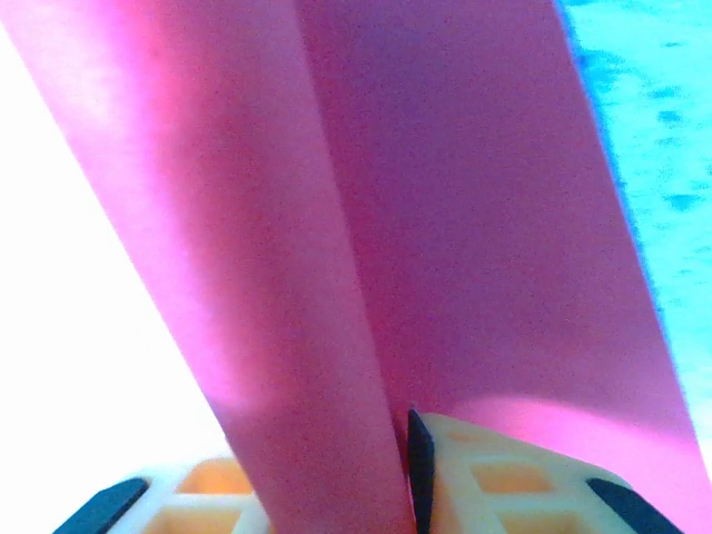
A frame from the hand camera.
Tell me how far into the scene pixel (x=372, y=490) sits, measured from the camera. Measure in cm. Round it.
6
If I'm looking through this camera, how far away is pixel (x=604, y=142)? Measure in cm. Round it.
8
Find the depth of pixel (x=395, y=156). Measure in cm. Round it.
8
